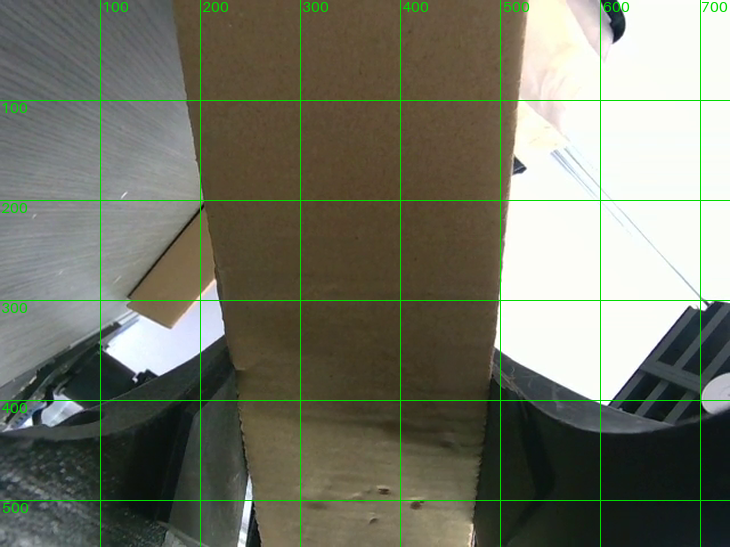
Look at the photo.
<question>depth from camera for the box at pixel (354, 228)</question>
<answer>From where the picture was taken, the box at pixel (354, 228) is about 8.2 cm away.</answer>
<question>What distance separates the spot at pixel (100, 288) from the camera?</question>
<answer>Along the camera's viewing axis, the spot at pixel (100, 288) is 37.5 cm out.</answer>
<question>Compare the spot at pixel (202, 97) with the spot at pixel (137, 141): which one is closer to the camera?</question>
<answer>In the comparison between the spot at pixel (202, 97) and the spot at pixel (137, 141), the closer to the camera is the spot at pixel (202, 97).</answer>
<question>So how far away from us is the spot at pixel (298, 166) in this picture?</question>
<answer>The spot at pixel (298, 166) lies at roughly 7.8 cm from the camera.</answer>
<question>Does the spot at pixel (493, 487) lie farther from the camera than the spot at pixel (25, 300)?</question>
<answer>No</answer>
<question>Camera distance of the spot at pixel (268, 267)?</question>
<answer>Relative to the camera, the spot at pixel (268, 267) sits at a depth of 8.7 cm.</answer>
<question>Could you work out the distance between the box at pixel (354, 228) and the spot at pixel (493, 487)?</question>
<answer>distance from the box at pixel (354, 228) to the spot at pixel (493, 487) is roughly 6.5 cm</answer>
